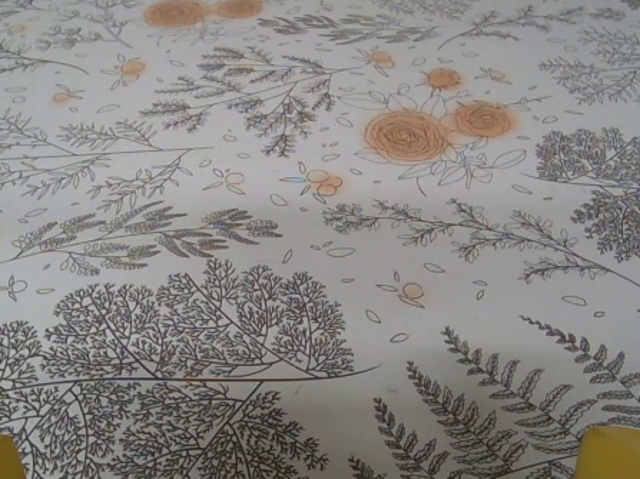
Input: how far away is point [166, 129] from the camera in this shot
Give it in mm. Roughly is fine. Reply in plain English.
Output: Point [166, 129] has a depth from the camera of 272mm.
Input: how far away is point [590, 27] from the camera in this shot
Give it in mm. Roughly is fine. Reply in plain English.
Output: Point [590, 27] has a depth from the camera of 348mm.
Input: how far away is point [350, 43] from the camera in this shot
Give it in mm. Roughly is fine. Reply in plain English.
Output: Point [350, 43] has a depth from the camera of 331mm.
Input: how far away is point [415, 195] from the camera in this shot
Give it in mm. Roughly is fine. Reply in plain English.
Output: Point [415, 195] has a depth from the camera of 245mm.
